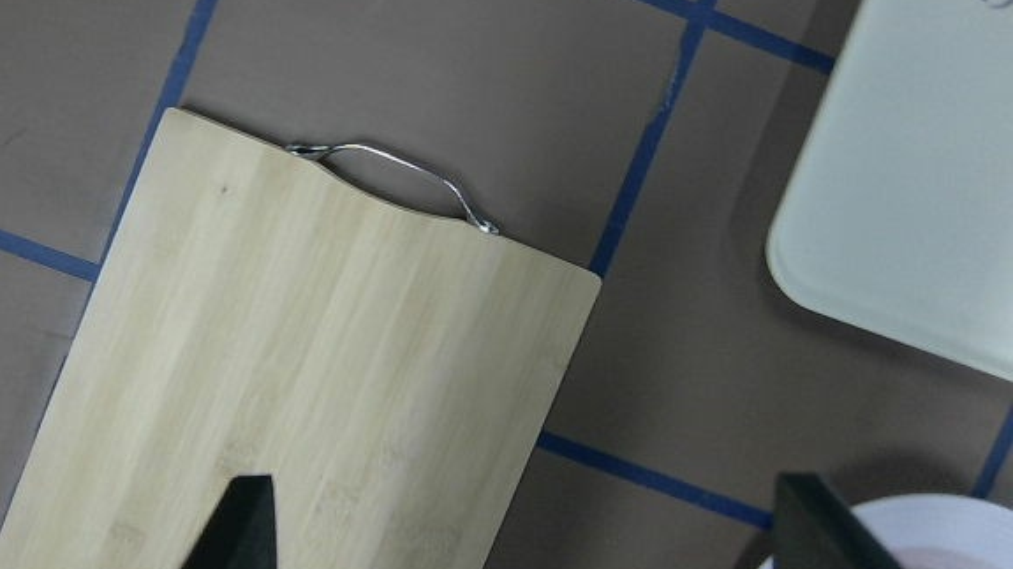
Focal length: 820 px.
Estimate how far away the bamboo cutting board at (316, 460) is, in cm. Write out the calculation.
True size ≈ 24.0 cm
Edge pixels: (67, 362), (496, 532)
Apparent size = √((496 - 67)² + (532 - 362)²) = 461 px
Depth = focal length × true size / apparent size = 820 × 24.0 / 461 = 42.7 cm
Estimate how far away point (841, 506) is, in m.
0.131
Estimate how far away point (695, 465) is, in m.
0.441
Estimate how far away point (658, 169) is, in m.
0.431
